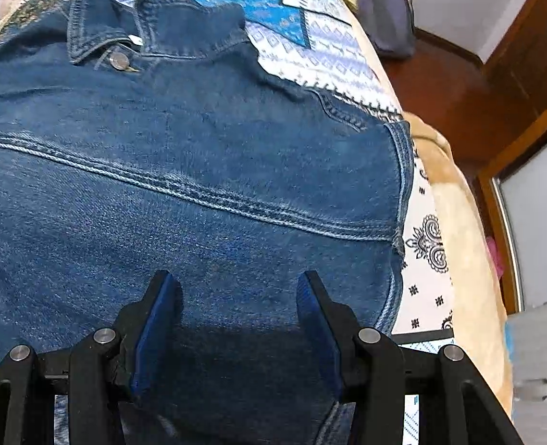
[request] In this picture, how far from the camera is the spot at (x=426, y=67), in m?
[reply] Roughly 1.239 metres from the viewpoint.
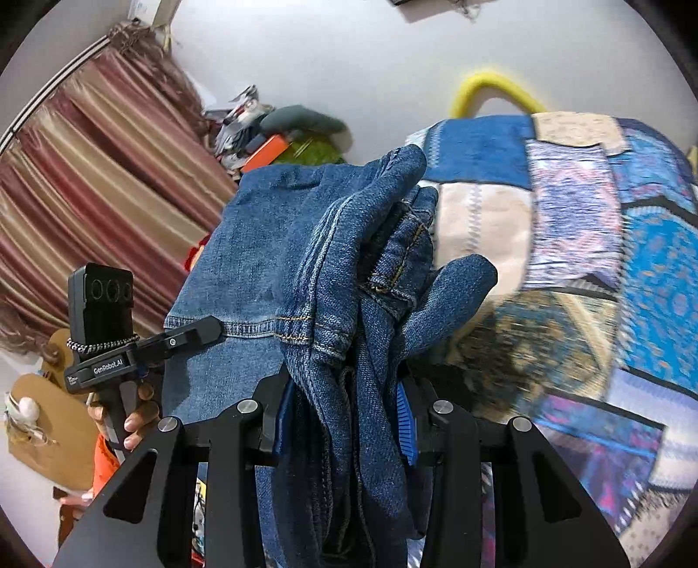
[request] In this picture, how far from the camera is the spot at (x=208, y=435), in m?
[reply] Roughly 0.063 metres from the viewpoint.
